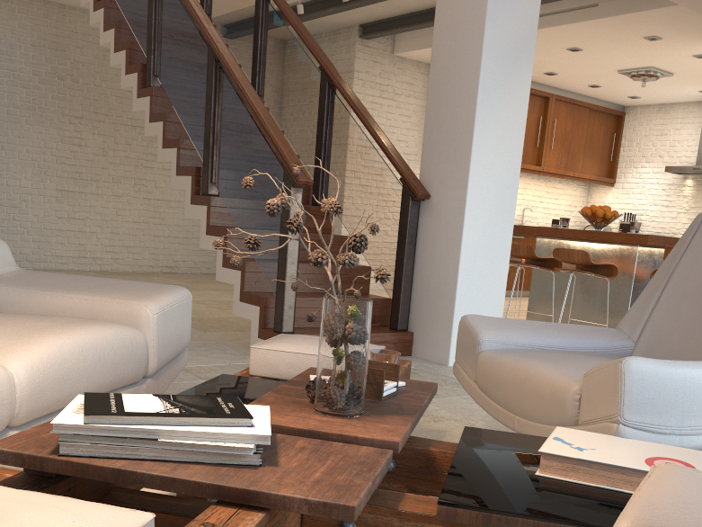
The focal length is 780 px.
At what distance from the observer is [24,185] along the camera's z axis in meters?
8.87

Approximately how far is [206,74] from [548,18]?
13.0 feet

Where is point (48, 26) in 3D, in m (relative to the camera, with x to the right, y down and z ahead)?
(-3.26, -2.51, 8.93)

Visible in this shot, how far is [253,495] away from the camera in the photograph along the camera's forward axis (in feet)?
4.20

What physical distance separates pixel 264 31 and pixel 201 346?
294cm

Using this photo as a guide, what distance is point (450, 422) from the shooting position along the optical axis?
3.42 metres

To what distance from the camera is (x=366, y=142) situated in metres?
5.50

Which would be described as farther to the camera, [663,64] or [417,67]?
[417,67]

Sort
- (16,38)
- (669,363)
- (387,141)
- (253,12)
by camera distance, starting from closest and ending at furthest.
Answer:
(669,363) < (387,141) < (253,12) < (16,38)

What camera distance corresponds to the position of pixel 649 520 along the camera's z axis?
992 millimetres

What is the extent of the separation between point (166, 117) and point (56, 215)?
386cm

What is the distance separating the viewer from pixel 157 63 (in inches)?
239

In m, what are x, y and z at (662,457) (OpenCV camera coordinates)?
(0.67, 0.41, 1.64)

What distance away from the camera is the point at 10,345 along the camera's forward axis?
222cm

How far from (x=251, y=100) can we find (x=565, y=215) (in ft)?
26.8

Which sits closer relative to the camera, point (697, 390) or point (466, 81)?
point (697, 390)

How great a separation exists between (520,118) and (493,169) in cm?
38

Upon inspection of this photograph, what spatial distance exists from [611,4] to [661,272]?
16.5ft

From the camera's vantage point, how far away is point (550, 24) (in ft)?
26.1

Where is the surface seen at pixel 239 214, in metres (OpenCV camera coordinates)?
(-0.70, -0.30, 5.06)

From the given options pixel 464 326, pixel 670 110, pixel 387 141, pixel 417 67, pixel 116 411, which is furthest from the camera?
pixel 670 110

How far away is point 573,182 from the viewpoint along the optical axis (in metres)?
12.1

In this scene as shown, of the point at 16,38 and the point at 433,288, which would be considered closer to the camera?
the point at 433,288
